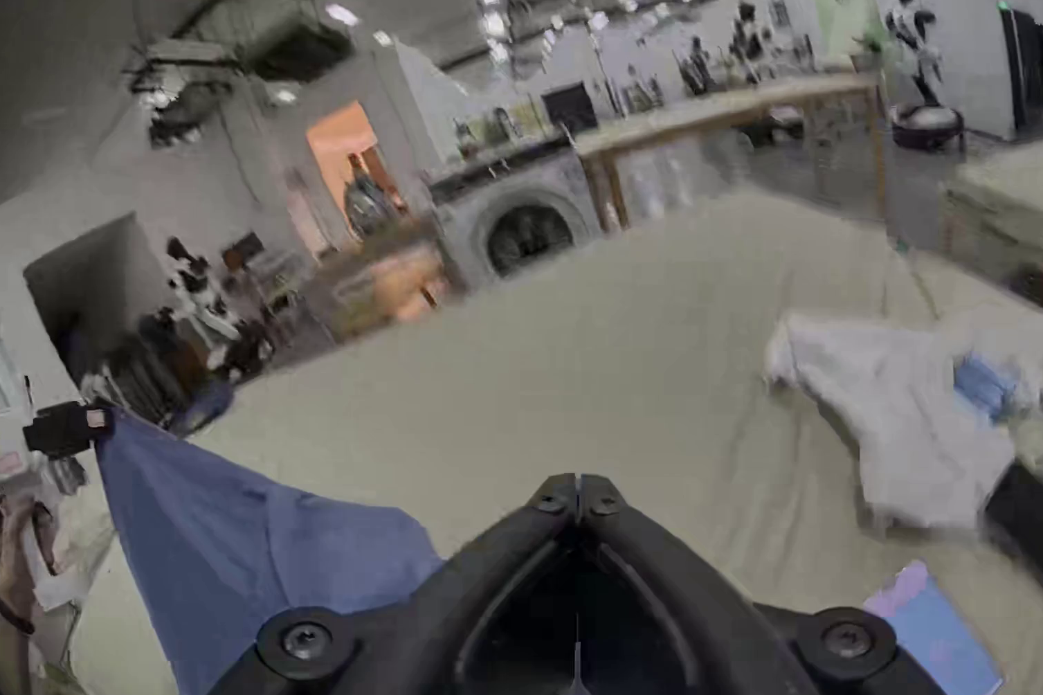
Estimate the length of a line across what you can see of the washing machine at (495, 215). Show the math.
Physical size ≈ 61.1 cm
Edge pixels: (441, 239), (584, 176)
Size in pixels = √((584 − 441)² + (239 − 176)²) = 156 px
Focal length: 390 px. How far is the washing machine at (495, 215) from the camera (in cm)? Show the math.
Distance = focal length × physical size / size in pixels = 390 × 61.1 / 156 = 152.8 cm
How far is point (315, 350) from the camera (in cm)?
284.5
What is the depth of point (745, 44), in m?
3.255
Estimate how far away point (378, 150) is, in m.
5.537
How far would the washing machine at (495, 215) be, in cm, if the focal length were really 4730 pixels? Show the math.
Distance = focal length × physical size / size in pixels = 4730 × 61.1 / 156 = 1852.6 cm
